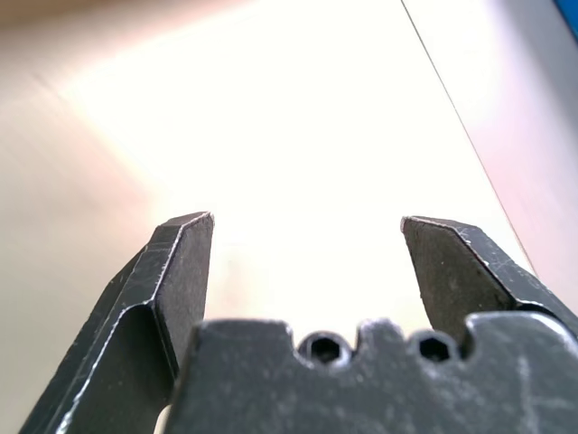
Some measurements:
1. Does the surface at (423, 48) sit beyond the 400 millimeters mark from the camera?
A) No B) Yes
A
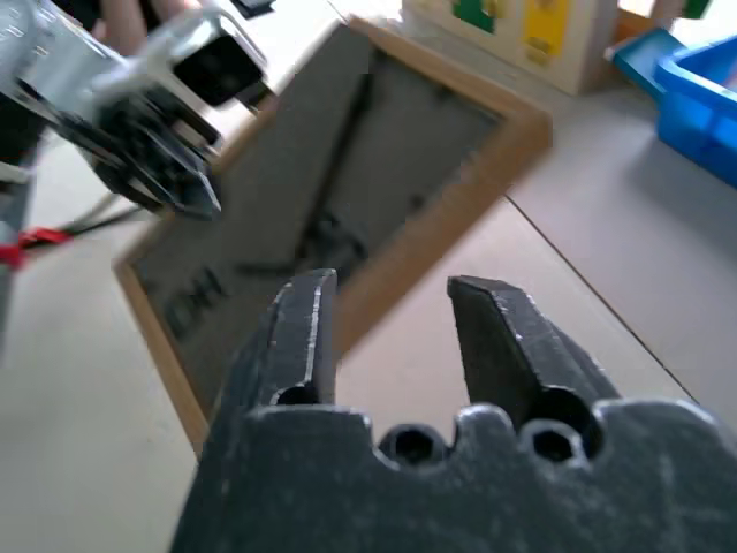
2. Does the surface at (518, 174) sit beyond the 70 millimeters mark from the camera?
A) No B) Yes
B
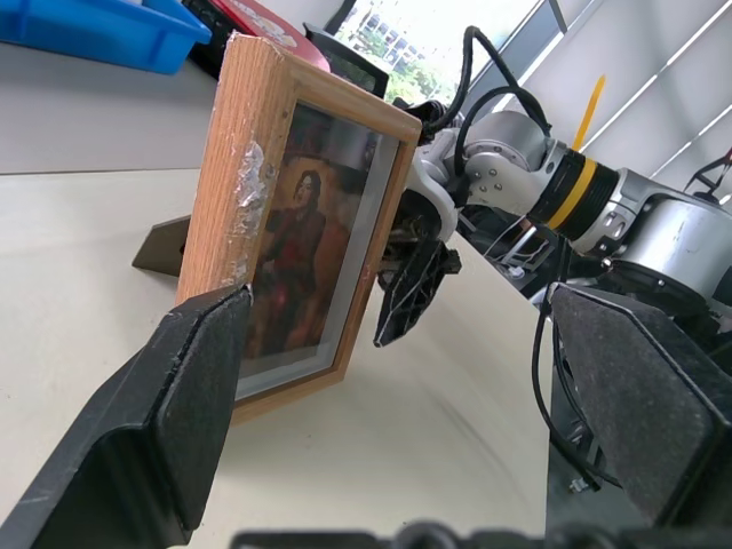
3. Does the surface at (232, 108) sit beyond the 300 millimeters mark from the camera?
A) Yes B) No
B
